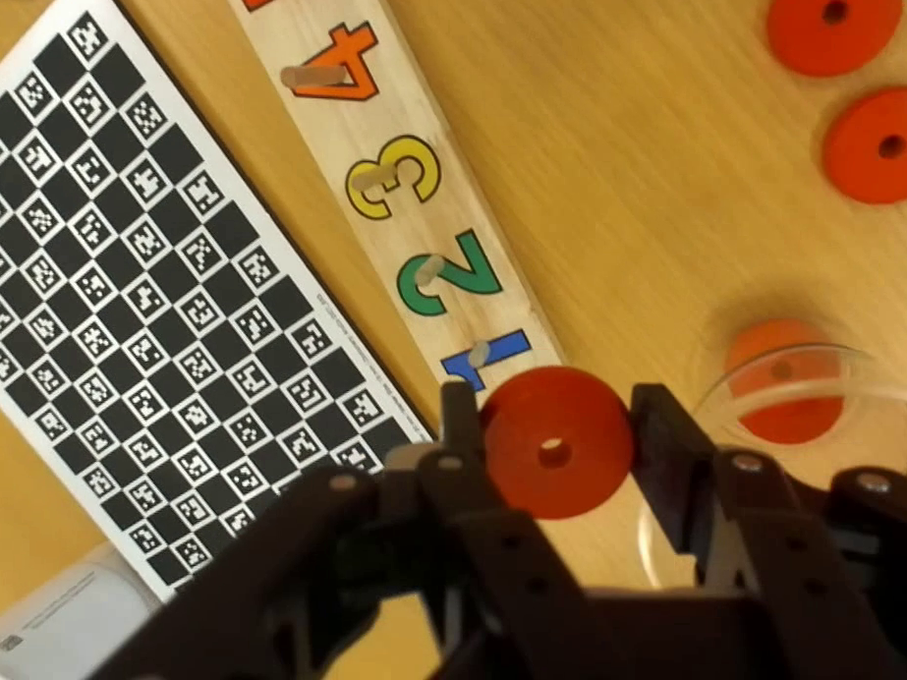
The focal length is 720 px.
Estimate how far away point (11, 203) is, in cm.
34.1
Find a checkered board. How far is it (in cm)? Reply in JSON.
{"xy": [75, 239], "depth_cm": 33.9}
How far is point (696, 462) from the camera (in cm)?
13.3
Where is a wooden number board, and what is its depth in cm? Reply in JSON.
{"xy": [315, 18], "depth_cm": 26.9}
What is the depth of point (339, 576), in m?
0.114
